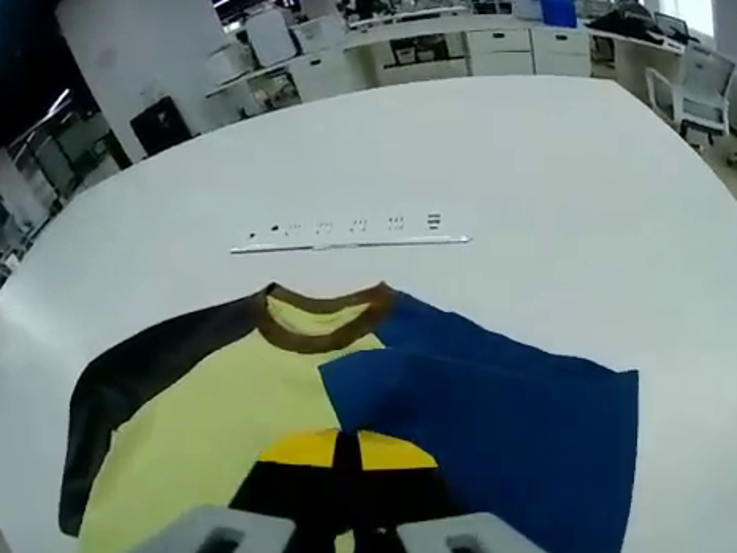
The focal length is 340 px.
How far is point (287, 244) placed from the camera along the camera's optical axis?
0.39 meters

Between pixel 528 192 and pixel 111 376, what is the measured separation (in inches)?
20.46

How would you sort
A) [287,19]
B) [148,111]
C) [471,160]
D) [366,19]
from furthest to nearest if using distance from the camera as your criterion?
[366,19]
[148,111]
[287,19]
[471,160]

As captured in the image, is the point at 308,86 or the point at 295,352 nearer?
the point at 295,352

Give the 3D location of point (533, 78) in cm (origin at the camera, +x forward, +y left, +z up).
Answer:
(63.5, -41.1, 47.5)

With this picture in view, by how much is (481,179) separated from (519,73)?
183.1 centimetres

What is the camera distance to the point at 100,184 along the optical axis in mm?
1128

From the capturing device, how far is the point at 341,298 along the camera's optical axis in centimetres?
30.4

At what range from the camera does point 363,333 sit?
268 mm

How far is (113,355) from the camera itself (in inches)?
11.12

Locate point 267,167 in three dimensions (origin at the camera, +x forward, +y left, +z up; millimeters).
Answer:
(579, 187, 205)

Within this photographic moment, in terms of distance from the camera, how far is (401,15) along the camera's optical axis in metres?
3.57

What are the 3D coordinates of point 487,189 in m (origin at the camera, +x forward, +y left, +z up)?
(0.375, -0.144, 0.104)

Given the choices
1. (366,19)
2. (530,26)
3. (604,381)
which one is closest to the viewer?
(604,381)

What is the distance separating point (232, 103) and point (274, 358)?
275.0cm

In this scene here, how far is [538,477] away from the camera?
0.15m

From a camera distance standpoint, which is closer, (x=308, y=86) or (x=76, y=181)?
(x=308, y=86)

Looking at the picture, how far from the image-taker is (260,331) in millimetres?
297

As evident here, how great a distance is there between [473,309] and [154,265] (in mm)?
463

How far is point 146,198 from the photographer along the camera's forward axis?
0.69 meters

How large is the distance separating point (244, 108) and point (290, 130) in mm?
2195

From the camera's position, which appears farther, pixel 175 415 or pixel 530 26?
pixel 530 26

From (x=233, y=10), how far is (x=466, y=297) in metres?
6.09
